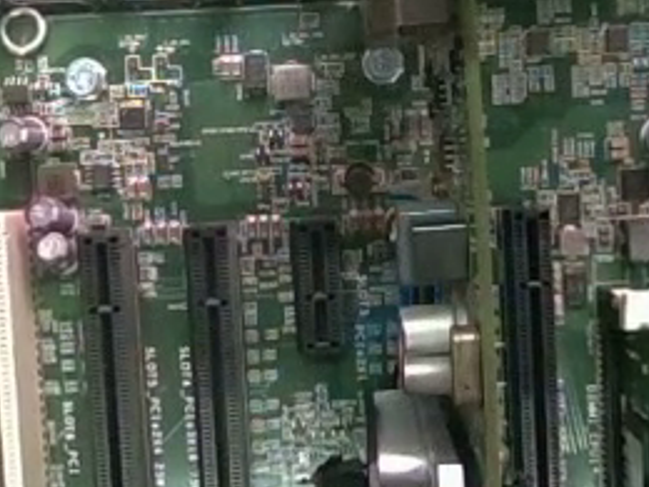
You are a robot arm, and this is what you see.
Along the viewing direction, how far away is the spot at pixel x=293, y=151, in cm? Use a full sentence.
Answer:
From where the picture was taken, the spot at pixel x=293, y=151 is about 19.4 centimetres away.
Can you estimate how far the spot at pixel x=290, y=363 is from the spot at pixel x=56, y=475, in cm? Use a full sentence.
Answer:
As the crow flies, the spot at pixel x=56, y=475 to the spot at pixel x=290, y=363 is 5.2 centimetres.
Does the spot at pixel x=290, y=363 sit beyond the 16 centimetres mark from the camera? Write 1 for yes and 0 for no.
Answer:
1
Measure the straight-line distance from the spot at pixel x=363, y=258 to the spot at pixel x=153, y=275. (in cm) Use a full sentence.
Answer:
The spot at pixel x=363, y=258 and the spot at pixel x=153, y=275 are 4.2 centimetres apart.
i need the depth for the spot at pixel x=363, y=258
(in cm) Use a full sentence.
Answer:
The z-distance from the camera to the spot at pixel x=363, y=258 is 19.6 centimetres.
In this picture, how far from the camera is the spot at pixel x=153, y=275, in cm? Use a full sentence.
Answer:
Along the camera's viewing axis, the spot at pixel x=153, y=275 is 19.7 centimetres out.
